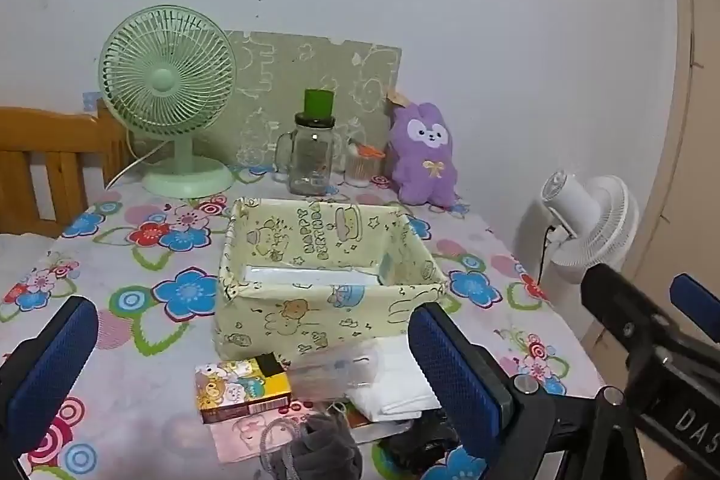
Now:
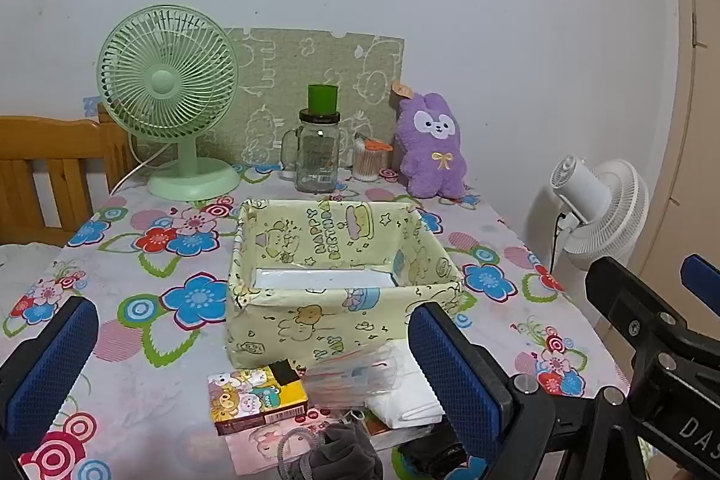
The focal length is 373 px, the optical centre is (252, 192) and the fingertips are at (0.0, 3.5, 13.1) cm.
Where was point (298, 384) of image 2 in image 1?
[283, 376]
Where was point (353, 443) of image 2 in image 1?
[334, 433]
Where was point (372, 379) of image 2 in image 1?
[354, 372]
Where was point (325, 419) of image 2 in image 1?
[307, 412]
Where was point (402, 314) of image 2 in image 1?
[385, 312]
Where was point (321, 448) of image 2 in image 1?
[303, 438]
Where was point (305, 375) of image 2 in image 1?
[290, 368]
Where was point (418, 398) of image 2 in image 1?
[399, 392]
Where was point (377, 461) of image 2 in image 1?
[357, 453]
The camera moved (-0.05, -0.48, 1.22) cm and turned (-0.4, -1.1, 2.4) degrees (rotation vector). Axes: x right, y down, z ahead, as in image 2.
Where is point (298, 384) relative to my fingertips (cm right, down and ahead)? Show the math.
Same point in image 1: (283, 376)
Lens distortion: too large to triangulate
Estimated depth ~ 25.9 cm
Right of the camera ~ 3.6 cm
Down from the camera ~ 14.7 cm
Offset = (right, down, depth) - fingertips = (3.6, 14.7, 25.9) - (0.0, 3.5, 13.1) = (3.6, 11.2, 12.8) cm
Is that point where the fingertips would close? no
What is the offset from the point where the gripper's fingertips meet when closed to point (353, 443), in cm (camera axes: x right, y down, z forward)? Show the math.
Same point in image 1: (334, 433)
Lens distortion: too large to triangulate
Estimated depth ~ 19.0 cm
Right of the camera ~ 6.4 cm
Down from the camera ~ 15.8 cm
Offset = (right, down, depth) - fingertips = (6.4, 15.8, 19.0) - (0.0, 3.5, 13.1) = (6.4, 12.3, 5.9) cm
Is that point where the fingertips would close? no
